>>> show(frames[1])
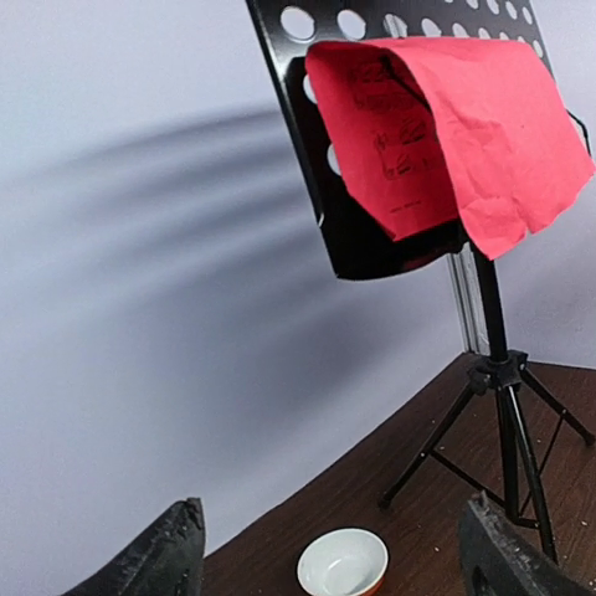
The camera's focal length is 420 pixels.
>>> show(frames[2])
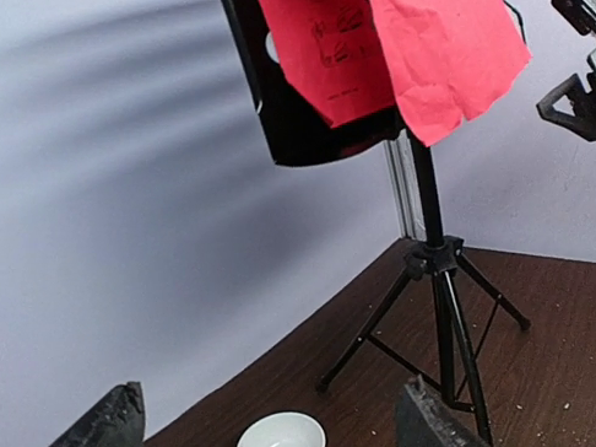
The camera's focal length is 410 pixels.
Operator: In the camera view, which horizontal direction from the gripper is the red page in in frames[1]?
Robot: right
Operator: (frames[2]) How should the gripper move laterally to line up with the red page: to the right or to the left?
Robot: right
